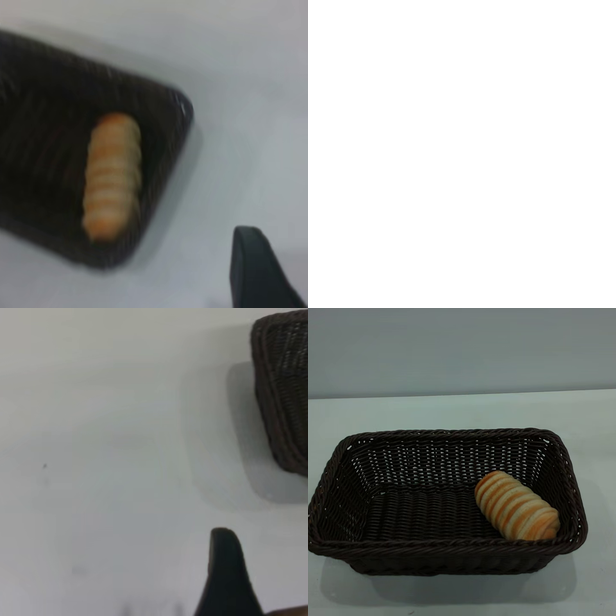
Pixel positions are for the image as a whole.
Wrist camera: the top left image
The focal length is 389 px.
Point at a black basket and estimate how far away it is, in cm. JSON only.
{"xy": [9, 109], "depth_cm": 52.5}
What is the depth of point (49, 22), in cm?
56.4
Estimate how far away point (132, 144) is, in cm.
42.4
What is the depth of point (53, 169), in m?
0.491
